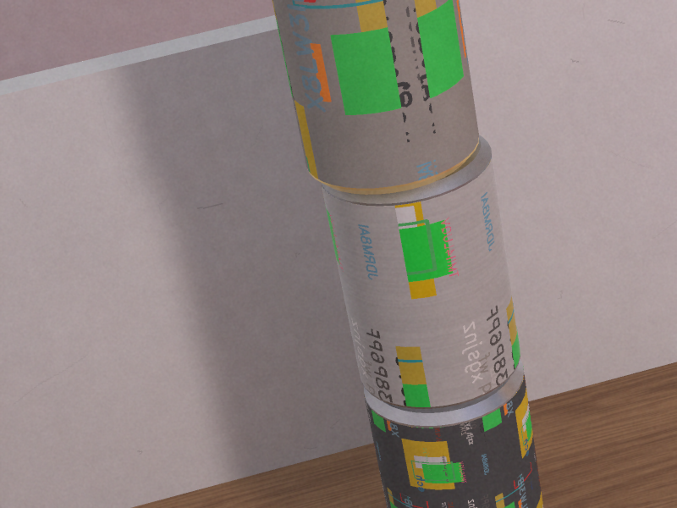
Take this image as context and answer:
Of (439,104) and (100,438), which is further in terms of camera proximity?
(100,438)

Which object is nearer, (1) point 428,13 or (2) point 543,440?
(1) point 428,13

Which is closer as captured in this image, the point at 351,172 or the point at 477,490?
the point at 351,172

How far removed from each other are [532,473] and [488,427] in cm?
4.9

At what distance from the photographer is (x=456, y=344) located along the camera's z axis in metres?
0.673

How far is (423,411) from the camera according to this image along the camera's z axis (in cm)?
69.5

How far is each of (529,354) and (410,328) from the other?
0.212 meters

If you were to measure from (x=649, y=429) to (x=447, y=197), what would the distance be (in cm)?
25.7

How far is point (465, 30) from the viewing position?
2.538 ft

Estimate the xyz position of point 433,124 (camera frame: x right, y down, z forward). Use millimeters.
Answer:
(38, -52, 626)

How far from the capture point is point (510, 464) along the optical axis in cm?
71.1

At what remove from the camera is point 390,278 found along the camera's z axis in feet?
2.162

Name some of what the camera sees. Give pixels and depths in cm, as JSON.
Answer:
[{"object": "can", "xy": [428, 288], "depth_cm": 65.8}]

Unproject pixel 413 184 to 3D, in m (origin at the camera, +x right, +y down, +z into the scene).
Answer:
(0.030, -0.028, 0.634)

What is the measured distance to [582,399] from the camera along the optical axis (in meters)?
0.872

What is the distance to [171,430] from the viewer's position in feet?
2.760

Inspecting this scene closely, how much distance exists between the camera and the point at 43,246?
0.780 m
